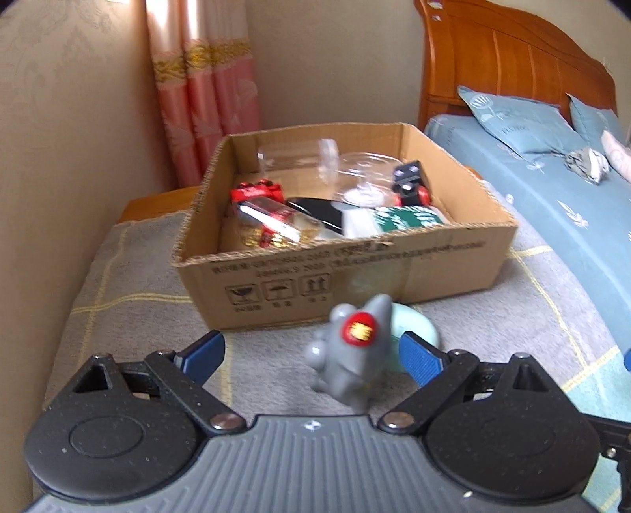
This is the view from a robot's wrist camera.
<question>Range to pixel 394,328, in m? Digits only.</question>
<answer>0.193</answer>
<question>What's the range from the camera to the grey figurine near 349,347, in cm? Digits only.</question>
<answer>13.7</answer>
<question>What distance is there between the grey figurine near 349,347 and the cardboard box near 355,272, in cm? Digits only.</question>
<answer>6.7</answer>
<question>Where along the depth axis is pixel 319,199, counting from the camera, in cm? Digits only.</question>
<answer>29.3</answer>
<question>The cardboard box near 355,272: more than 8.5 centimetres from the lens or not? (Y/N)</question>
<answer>Y</answer>
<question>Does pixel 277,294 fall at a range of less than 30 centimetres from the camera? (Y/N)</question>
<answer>Y</answer>
